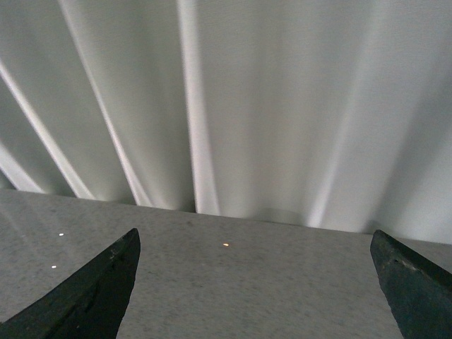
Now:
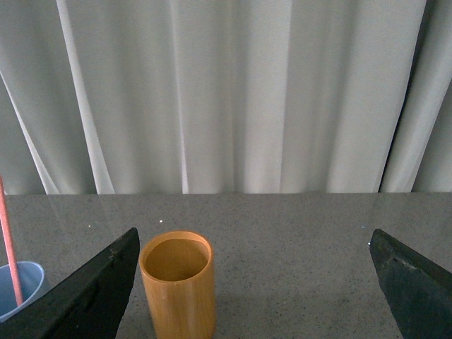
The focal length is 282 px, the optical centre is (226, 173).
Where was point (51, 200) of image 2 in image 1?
[144, 217]
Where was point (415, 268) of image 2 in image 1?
on the gripper
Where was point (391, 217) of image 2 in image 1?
out of view
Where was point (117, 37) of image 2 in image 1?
[263, 10]
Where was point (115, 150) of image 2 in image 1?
[229, 171]
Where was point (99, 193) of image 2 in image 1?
[199, 212]
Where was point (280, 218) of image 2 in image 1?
out of view
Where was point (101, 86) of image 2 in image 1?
[226, 90]
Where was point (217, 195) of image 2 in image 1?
[361, 237]
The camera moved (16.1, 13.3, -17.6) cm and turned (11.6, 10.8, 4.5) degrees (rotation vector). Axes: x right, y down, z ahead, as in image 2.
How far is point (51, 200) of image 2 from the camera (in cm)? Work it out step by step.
In image 1: (144, 217)
Lens distortion: small
Without the rotation = (144, 217) rotated by (-11.6, -10.8, -4.5) degrees = (82, 294)
Parallax in y = 294 − 200 = 94 px
Pixels from centre = 294 − 173 = 121 px
Depth = (focal length × move down − pixels from centre × move ahead) ÷ parallax = (282 × 13.3 − 121 × (-17.6)) ÷ 94 = (3750.6 − (-2129.6)) ÷ 94 = 5880.2 ÷ 94 = 62.6 cm
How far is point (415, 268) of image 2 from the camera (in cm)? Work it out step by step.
In image 1: it moves with the camera, so can't triangulate
Depth ≈ 7.8 cm
